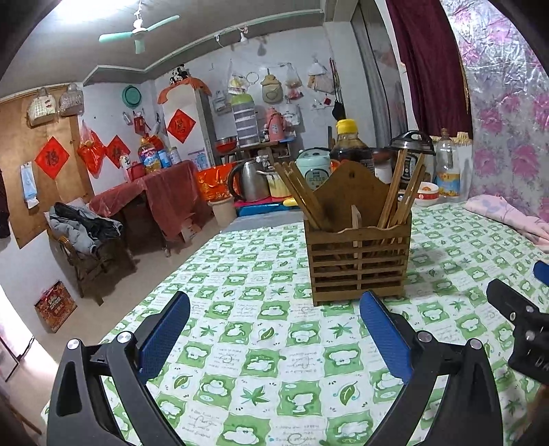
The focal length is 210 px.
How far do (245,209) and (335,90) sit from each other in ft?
6.272

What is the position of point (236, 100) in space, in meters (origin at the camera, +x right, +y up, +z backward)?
(-0.419, 1.413, -1.893)

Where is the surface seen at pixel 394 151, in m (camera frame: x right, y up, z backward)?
(0.580, 0.400, -0.856)

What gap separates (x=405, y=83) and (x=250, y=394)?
1584 mm

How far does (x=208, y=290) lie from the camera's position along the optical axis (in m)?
0.383

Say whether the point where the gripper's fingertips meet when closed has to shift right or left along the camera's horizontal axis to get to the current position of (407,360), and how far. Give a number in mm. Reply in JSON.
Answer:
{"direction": "right", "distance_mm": 49}

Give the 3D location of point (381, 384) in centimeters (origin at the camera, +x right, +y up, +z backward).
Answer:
(10.8, -15.4, -15.5)

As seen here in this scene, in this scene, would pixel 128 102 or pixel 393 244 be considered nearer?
pixel 393 244

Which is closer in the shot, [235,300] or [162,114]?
[235,300]

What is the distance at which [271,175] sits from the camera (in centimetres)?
104.3

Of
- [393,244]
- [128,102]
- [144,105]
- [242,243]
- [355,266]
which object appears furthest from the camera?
[144,105]

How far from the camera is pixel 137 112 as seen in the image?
2.130 m

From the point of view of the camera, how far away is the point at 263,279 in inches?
15.45

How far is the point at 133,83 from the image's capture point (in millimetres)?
1915

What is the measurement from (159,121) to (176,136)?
2.178 ft

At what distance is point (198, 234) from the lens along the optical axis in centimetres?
211.6

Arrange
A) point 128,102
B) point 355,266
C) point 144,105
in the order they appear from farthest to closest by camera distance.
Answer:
point 144,105, point 128,102, point 355,266

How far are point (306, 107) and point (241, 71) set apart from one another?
0.950 m

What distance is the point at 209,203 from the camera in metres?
2.066

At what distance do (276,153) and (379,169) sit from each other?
1491 mm

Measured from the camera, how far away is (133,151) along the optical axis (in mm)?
2191

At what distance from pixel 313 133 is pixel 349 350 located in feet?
8.068

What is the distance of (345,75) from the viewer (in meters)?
1.705

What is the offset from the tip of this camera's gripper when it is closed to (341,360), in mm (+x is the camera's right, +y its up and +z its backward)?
(74, -108, -68)

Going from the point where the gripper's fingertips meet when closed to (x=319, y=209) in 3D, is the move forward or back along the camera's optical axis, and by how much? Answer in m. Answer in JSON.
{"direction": "forward", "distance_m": 0.117}

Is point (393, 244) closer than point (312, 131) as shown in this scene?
Yes

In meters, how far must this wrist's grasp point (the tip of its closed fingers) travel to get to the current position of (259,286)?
0.253
